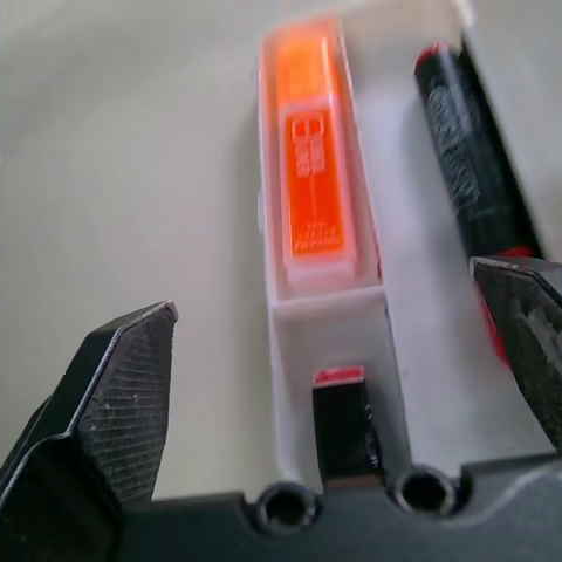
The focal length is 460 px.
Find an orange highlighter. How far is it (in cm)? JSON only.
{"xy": [320, 254], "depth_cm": 14.5}
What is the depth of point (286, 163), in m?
0.160
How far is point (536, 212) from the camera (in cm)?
13.7
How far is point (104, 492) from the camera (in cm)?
6.5
